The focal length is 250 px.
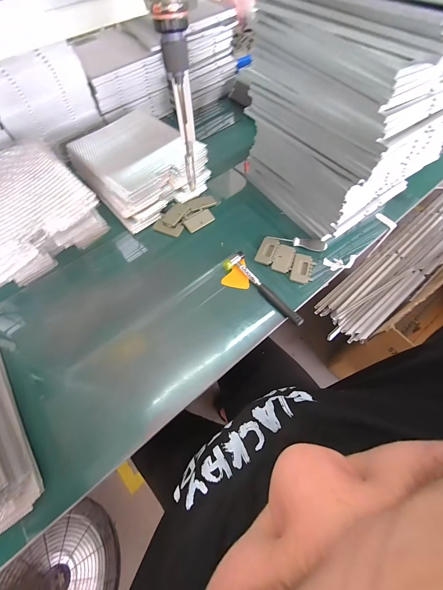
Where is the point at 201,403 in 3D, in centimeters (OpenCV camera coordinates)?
(-8.4, 46.8, 105.3)

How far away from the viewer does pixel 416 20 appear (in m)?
0.320

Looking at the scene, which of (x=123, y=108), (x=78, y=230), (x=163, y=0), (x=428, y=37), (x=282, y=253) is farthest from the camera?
(x=123, y=108)

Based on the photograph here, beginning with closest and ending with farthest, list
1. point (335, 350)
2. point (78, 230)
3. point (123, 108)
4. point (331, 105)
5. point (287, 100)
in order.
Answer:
point (331, 105)
point (287, 100)
point (78, 230)
point (123, 108)
point (335, 350)

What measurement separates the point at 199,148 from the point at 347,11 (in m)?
0.411

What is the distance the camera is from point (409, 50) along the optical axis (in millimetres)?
341

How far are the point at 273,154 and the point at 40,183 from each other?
1.818ft

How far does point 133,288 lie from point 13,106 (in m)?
0.599

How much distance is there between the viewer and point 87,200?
527 millimetres

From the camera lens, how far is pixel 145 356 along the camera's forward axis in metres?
0.721

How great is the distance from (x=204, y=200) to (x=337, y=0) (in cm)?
46.7

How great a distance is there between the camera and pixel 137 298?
2.436 feet

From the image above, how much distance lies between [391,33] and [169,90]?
82.2 cm

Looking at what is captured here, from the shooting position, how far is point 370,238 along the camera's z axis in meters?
0.792

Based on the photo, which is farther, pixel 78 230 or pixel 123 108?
pixel 123 108

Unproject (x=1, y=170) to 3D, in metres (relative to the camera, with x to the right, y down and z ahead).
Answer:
(-0.509, -0.288, 0.568)

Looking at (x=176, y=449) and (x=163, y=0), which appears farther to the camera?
(x=176, y=449)

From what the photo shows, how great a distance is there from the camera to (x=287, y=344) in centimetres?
126.3

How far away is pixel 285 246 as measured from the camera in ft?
2.207

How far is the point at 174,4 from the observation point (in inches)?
8.61

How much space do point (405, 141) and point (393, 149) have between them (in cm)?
2.8

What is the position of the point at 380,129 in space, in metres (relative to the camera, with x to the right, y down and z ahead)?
(0.247, -0.258, 0.381)

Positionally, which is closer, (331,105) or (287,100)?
(331,105)
